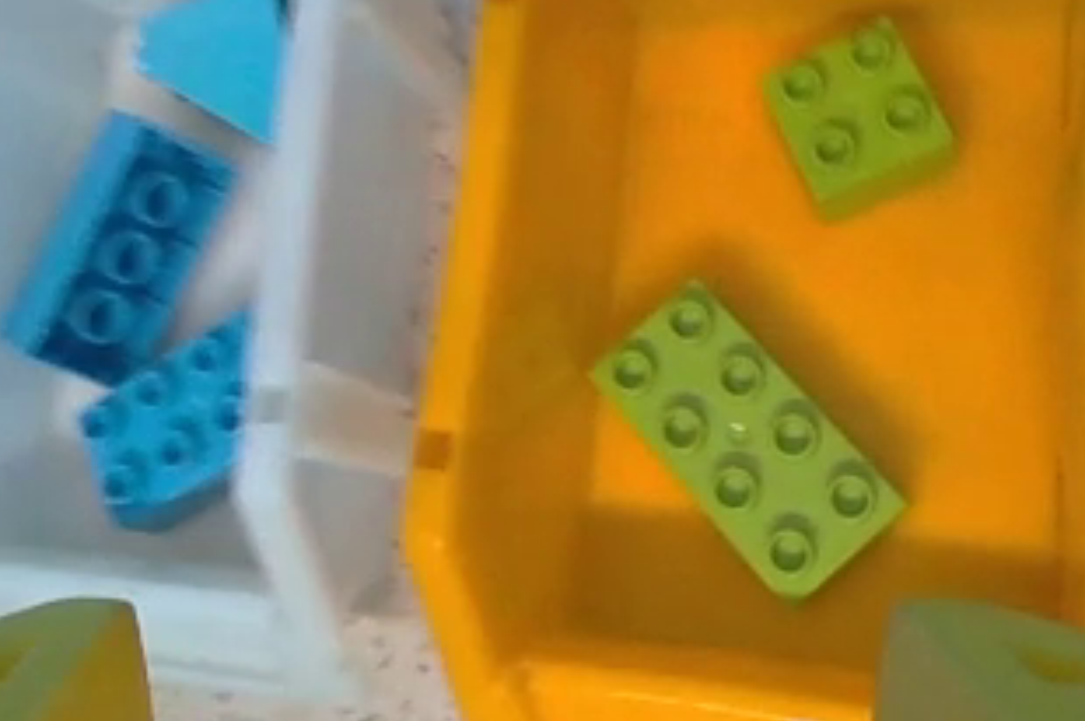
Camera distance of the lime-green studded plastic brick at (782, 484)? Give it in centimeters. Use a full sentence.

The scene depth at the lime-green studded plastic brick at (782, 484) is 27.5 centimeters.

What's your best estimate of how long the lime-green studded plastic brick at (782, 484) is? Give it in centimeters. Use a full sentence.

A ruler laid along the lime-green studded plastic brick at (782, 484) would read about 6.2 centimeters.

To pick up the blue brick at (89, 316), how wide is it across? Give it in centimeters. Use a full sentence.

The width across the blue brick at (89, 316) works out to 3.5 centimeters.

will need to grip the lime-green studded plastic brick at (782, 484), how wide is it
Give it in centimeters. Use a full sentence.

A grasp on the lime-green studded plastic brick at (782, 484) requires a jaw opening of about 3.0 centimeters.

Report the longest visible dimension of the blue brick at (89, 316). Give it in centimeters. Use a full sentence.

Measured along its longest side, the blue brick at (89, 316) is about 6.3 centimeters.

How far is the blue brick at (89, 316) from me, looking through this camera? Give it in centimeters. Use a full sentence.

The blue brick at (89, 316) lies at roughly 34.0 centimeters from the camera.

